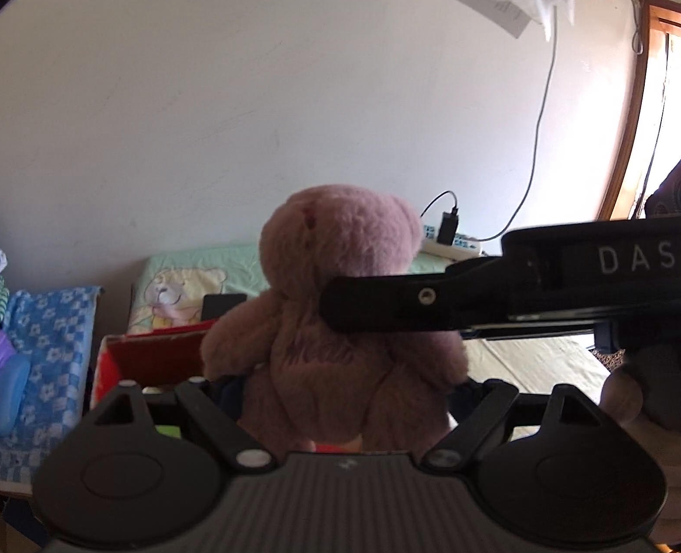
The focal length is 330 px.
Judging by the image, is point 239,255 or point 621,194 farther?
point 621,194

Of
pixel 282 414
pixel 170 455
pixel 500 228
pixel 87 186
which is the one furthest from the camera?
pixel 500 228

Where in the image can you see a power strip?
(453, 250)

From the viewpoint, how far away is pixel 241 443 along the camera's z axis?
64 mm

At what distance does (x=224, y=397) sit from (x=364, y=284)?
62 millimetres

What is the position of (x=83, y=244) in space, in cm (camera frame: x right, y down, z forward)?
(-52.9, -6.9, 51.0)

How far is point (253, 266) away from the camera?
0.59m

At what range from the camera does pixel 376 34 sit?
0.50 m

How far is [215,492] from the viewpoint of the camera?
1.82 inches

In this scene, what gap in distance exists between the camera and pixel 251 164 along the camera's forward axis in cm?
57.6

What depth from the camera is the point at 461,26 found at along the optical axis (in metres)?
0.53

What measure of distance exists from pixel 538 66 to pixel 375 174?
1.985 feet

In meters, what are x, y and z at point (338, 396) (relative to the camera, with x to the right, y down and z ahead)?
(-0.001, 0.042, 0.108)

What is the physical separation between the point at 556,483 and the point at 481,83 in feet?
2.74

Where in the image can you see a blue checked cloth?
(49, 335)

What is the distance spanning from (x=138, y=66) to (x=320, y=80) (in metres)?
0.34

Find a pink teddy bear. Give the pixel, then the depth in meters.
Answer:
[322, 380], 0.108 meters

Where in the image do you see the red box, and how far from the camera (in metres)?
(158, 357), 0.255 metres

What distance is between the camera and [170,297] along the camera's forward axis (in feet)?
1.58

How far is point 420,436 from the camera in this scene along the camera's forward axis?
0.10 meters

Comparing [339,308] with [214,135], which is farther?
[214,135]
